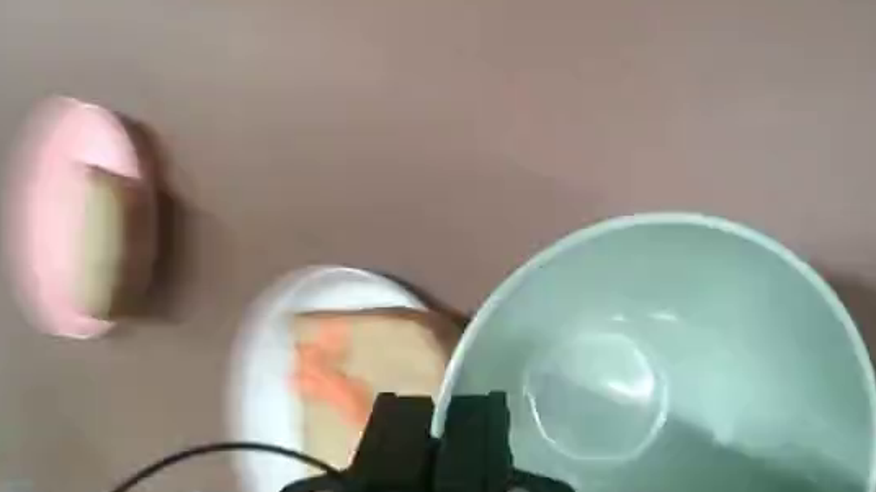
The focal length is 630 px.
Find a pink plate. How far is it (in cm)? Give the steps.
Pixel: (69, 134)
Opposite edges: (44, 329), (91, 105)
Size in the image = √((91 − 44)² + (329 − 105)²) = 229 px
Physical size ≈ 20.1 cm
Distance from the camera = focal length × physical size / size in the image = 630 × 20.1 / 229 = 55.3 cm
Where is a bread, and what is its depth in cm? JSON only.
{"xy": [384, 350], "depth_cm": 32.3}
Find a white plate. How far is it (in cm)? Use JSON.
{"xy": [265, 409], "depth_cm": 40.4}
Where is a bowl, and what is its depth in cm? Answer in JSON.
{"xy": [679, 366], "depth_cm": 18.2}
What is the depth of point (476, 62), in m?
0.34
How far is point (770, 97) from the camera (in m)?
0.26
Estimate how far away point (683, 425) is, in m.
0.18
